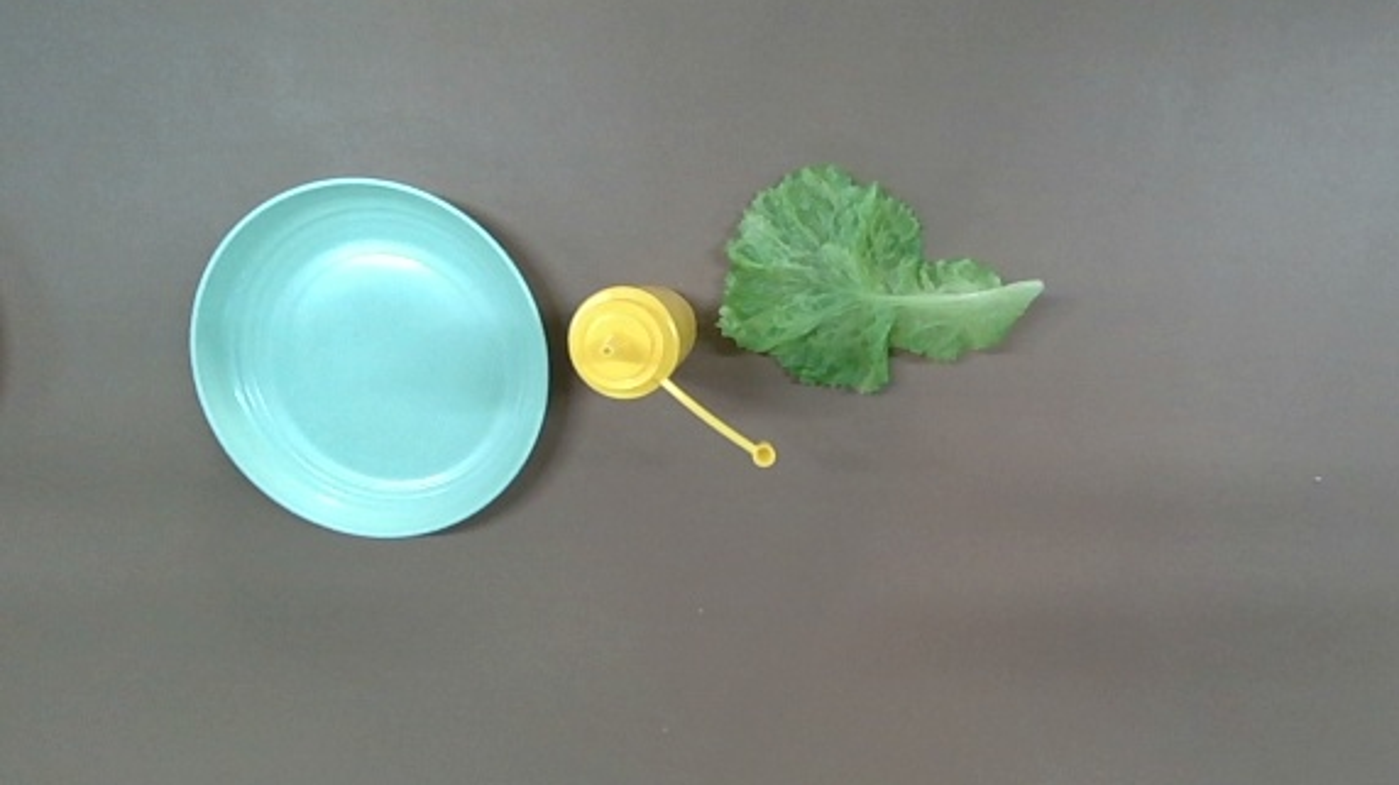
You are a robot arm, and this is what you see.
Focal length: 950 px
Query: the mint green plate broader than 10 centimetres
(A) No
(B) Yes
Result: (B) Yes
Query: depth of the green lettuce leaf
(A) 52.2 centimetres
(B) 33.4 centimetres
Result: (A) 52.2 centimetres
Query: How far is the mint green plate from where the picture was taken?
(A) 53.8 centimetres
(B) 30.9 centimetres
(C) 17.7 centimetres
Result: (A) 53.8 centimetres
